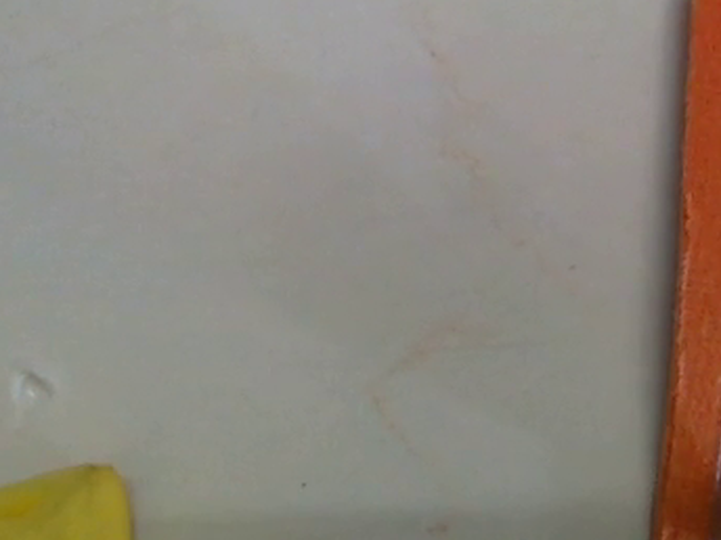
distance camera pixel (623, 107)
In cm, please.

Maybe 9.3 cm.

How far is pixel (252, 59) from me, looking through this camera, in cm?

Roughly 9.4 cm from the viewpoint.

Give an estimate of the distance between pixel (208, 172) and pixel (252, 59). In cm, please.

Somewhere around 1.4 cm.

